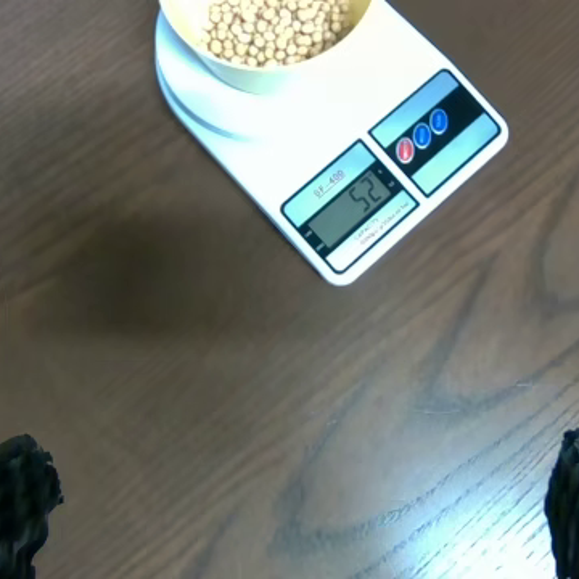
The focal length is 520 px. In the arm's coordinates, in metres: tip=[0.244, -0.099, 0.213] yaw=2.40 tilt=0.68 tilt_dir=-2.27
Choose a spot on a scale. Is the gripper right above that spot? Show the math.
Scale: at (267, 153)
Where the gripper would land: (316, 428)
Gap right in the image ≈ -0.030 m
Gap up in the image ≈ 0.164 m
Image right, in the arm's axes = (cos(yaw), sin(yaw)) = (cos(2.40), sin(2.40)) = (-0.737, 0.675)
Image up, in the arm's axes = (-sin(yaw), cos(yaw)) = (-0.675, -0.737)
Move = gap right × image right + gap up × image up = -0.030 × (-0.737, 0.675) + 0.164 × (-0.675, -0.737) = (-0.089, -0.141) m
Target = tip + move = (0.244, -0.099) + (-0.089, -0.141) = (0.155, -0.240) m
Distance to move = √((-0.089)² + (-0.141)²) = 0.167 m
Lined up (within 0.02 m)? 0.167 ≥ 0.02, so no
